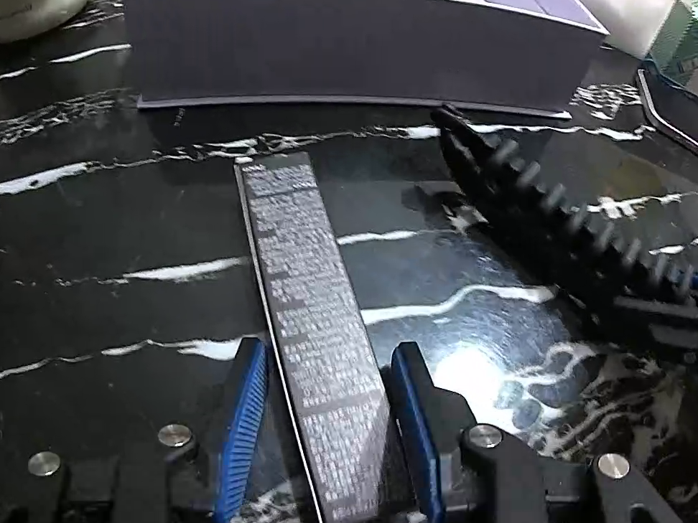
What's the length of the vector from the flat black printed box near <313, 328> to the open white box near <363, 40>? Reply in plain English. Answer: roughly 122 millimetres
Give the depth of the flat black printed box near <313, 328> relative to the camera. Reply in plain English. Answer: It's roughly 117 millimetres from the lens.
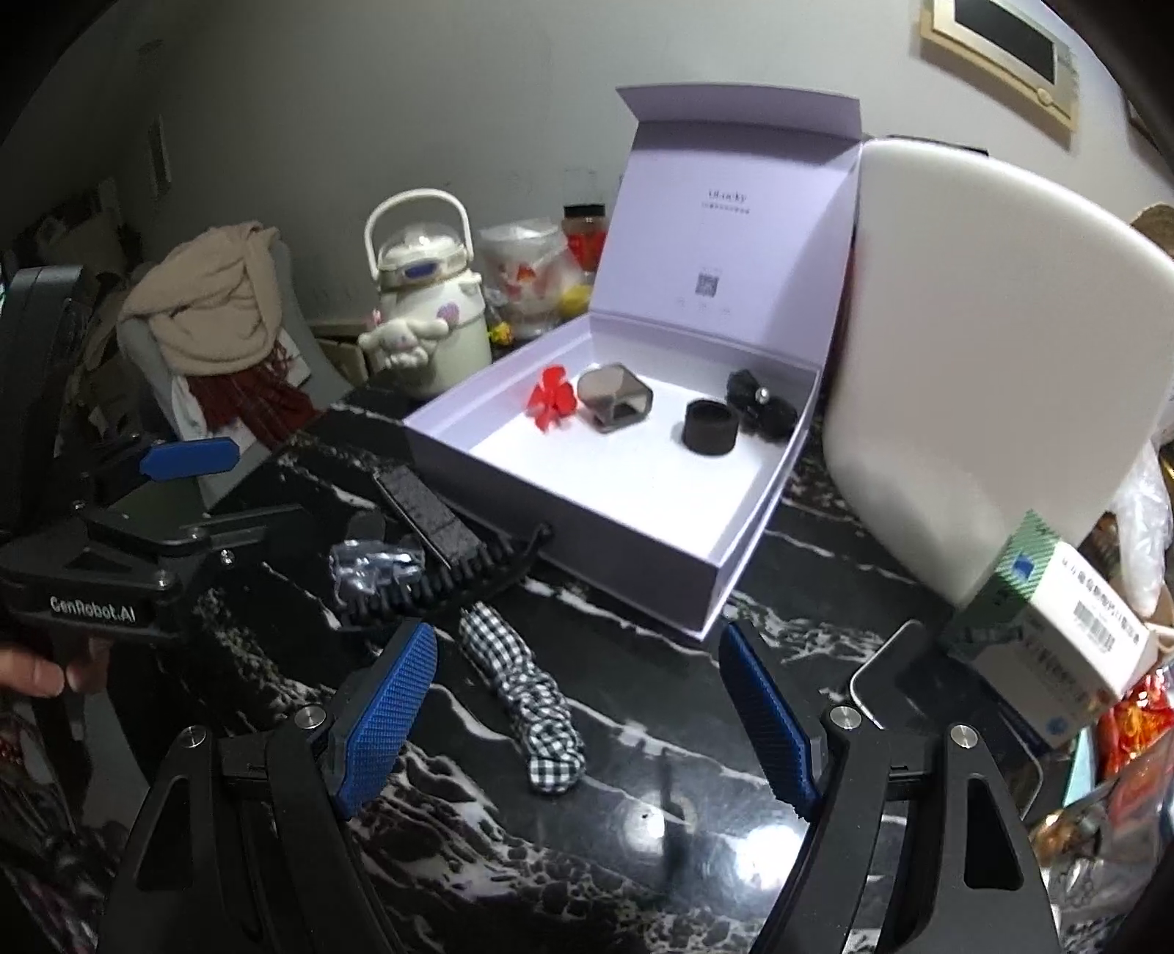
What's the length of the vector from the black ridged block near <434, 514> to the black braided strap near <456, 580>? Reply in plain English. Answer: roughly 65 millimetres
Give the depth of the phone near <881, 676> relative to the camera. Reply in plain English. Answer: It's roughly 181 millimetres from the lens.
